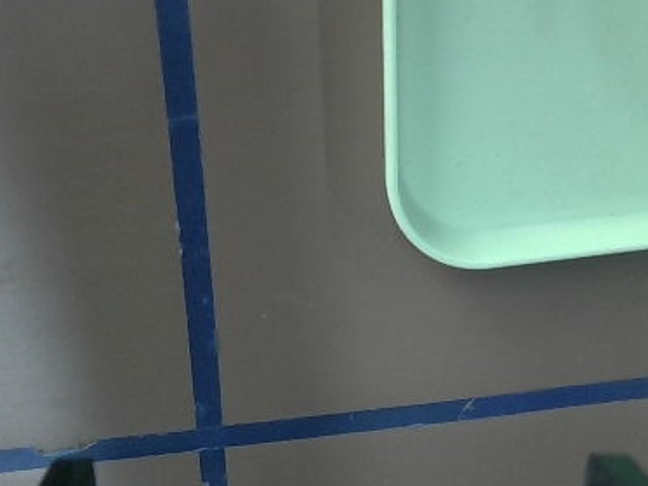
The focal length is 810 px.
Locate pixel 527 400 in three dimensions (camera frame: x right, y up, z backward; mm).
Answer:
(79, -61, -317)

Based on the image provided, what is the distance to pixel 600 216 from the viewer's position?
292mm

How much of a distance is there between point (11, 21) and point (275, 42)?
0.08 m

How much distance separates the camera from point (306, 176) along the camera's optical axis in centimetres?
26.8

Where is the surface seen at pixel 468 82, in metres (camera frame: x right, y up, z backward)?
(0.046, 0.051, -0.266)

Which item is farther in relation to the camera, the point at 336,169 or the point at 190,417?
the point at 190,417

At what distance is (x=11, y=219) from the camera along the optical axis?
256mm

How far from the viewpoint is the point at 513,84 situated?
268 mm

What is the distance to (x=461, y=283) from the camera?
0.29 meters

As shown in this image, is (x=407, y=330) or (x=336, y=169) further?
(x=407, y=330)

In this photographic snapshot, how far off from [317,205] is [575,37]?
98 mm

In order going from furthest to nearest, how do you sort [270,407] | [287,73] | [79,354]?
1. [270,407]
2. [79,354]
3. [287,73]

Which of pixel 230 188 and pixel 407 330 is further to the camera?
pixel 407 330

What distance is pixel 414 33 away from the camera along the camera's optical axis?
257 mm

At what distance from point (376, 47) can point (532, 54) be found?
0.167 ft

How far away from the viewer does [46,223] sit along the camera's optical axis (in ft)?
0.85

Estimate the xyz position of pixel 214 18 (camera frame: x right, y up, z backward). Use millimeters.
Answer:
(-33, 67, -245)

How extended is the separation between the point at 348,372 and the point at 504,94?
112 mm

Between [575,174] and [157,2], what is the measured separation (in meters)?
0.15

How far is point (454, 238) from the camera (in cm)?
28.0

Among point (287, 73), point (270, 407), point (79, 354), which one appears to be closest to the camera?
point (287, 73)

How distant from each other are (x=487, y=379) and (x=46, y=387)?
16.2 cm

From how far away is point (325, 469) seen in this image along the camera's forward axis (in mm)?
312
